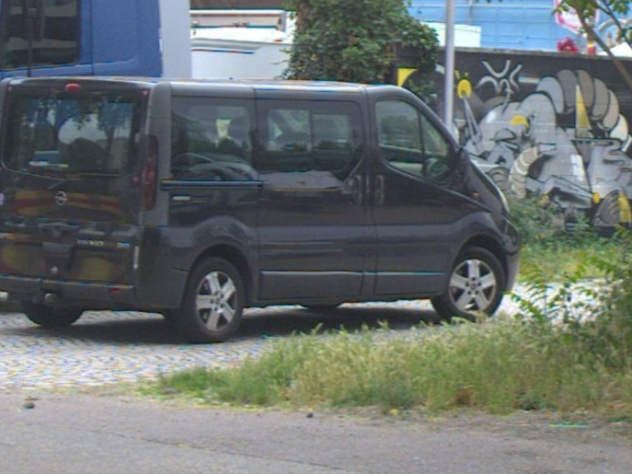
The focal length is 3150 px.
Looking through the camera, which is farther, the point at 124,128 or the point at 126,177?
the point at 124,128

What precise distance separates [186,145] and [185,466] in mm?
7907

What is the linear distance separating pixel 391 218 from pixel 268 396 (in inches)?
254

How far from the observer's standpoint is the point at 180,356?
2183cm

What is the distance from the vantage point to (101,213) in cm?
2323

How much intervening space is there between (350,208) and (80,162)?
2.14 metres

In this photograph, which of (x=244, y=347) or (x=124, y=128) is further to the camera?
(x=124, y=128)

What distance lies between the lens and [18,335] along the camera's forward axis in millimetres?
23232

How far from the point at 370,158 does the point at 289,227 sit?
1281 mm

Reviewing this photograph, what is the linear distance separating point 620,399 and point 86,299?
23.9ft

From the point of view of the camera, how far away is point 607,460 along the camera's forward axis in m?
15.1

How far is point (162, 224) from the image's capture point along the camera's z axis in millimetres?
22764

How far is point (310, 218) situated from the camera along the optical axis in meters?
23.7

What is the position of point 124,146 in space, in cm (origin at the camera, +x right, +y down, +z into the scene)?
(-141, -66, 2323)

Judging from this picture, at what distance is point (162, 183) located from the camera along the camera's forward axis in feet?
74.6

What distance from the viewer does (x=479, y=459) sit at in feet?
49.6

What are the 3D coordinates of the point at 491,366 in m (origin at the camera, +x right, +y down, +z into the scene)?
(0.95, 0.70, 17.21)

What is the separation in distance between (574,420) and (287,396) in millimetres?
1997

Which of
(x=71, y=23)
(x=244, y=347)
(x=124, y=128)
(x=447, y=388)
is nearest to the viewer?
(x=447, y=388)

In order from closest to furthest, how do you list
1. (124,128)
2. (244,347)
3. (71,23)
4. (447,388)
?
(447,388), (244,347), (124,128), (71,23)

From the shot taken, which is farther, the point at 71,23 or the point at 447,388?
the point at 71,23

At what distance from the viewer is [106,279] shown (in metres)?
23.0

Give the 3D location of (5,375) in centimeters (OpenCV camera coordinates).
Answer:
(-198, 88, 2003)
